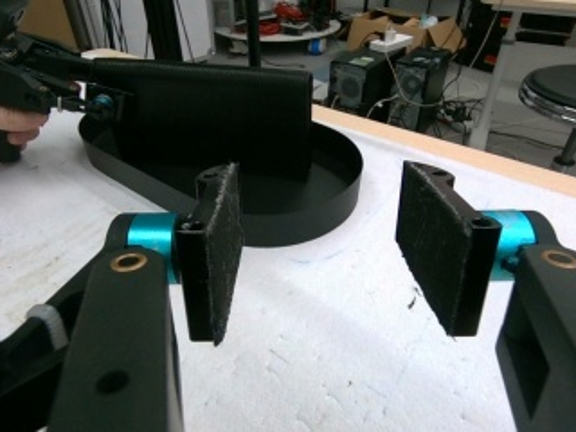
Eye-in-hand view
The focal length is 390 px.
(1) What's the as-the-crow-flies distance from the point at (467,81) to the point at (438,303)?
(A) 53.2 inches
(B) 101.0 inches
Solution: (B)
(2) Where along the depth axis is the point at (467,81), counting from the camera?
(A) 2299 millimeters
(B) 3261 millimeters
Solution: (A)
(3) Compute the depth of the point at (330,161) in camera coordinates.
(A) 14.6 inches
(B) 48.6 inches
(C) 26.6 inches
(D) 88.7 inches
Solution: (A)
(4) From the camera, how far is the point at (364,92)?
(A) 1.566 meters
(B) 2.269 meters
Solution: (A)
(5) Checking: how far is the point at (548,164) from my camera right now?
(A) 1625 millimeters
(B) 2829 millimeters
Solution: (A)
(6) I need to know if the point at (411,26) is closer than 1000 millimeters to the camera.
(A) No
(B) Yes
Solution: (A)
